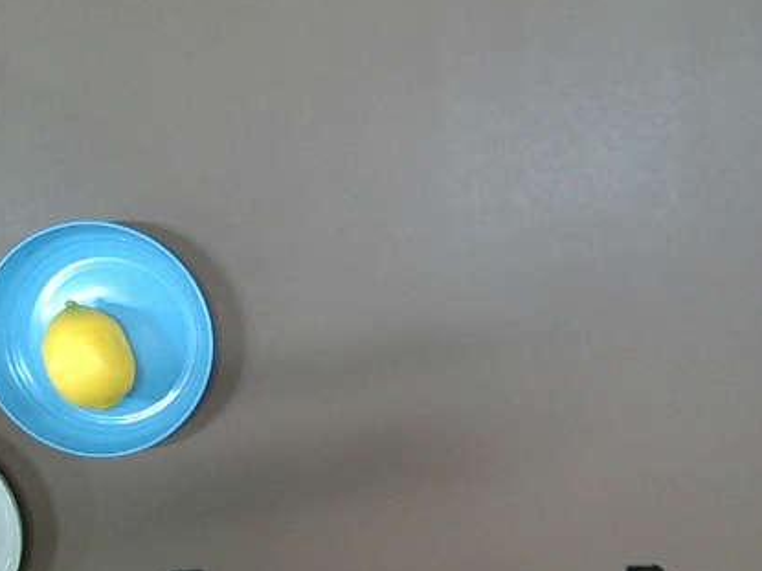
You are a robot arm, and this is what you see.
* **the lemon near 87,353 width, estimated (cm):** 7.4
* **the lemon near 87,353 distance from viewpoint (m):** 0.551
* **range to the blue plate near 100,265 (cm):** 59.8
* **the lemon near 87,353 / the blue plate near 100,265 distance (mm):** 88
